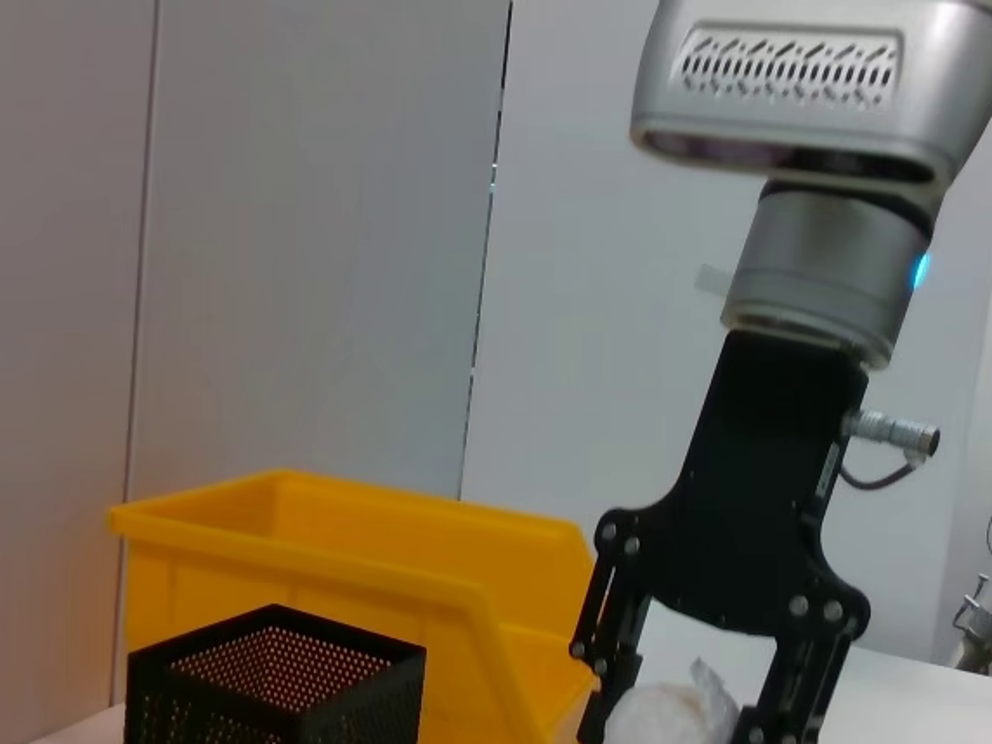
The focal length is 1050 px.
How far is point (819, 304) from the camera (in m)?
0.299
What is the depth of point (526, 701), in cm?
43.0
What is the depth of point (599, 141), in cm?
86.1
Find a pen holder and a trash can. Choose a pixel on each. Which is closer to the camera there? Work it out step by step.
Pen holder: pixel (269, 727), depth: about 32.4 cm
Trash can: pixel (347, 557), depth: about 44.7 cm
Depths: 32.4 < 44.7
Answer: pen holder
